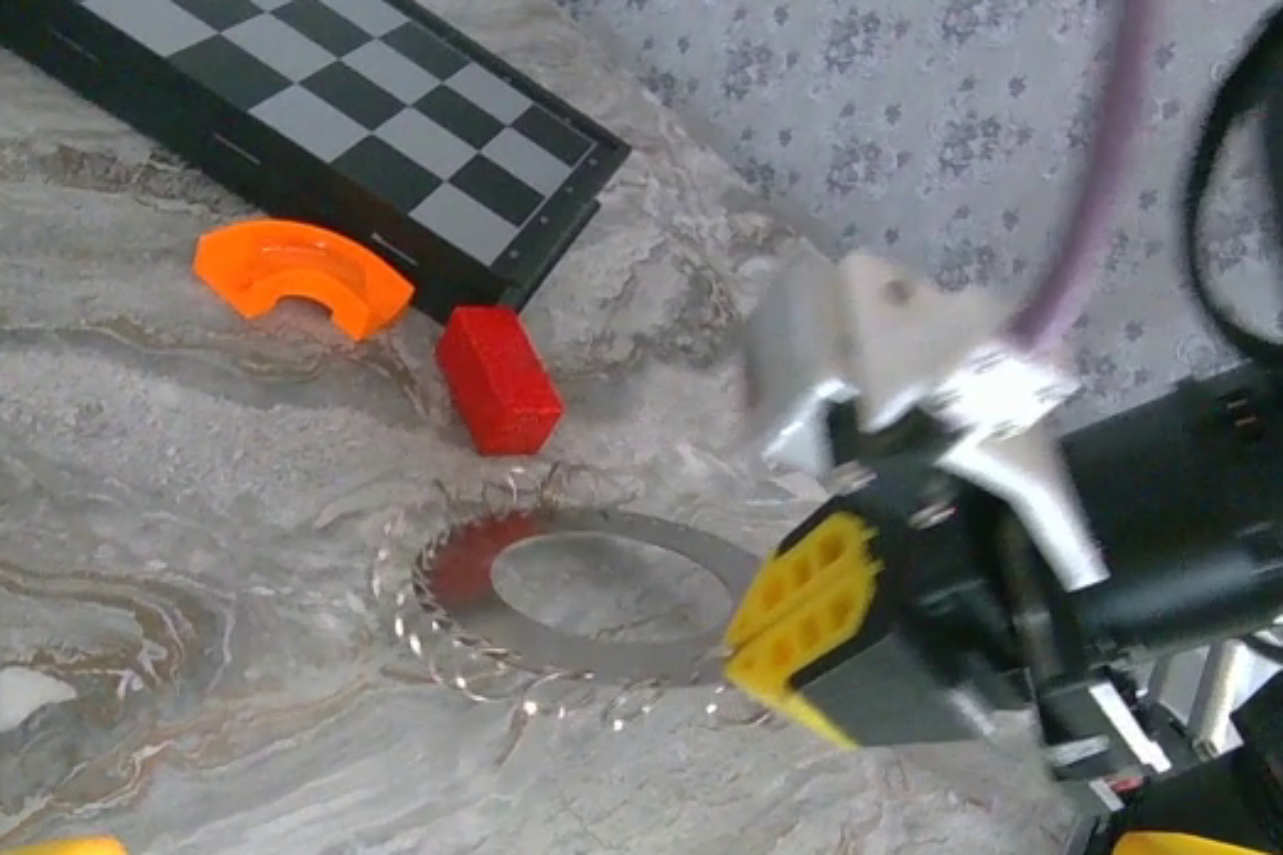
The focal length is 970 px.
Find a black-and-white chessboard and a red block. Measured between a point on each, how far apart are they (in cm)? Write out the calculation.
Black-and-white chessboard: at (259, 57), depth ≈ 43.2 cm
Red block: at (500, 384), depth ≈ 39.8 cm
Gap across the image ≈ 19.1 cm
Depth gap = 43.2 − 39.8 = 3.4 cm
Total distance = √(gap across the image² + depth gap²) = √(19.1² + 3.4²) = 19.4 cm
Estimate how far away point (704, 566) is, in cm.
43.1
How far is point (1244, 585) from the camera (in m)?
0.20
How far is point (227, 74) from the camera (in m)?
0.41
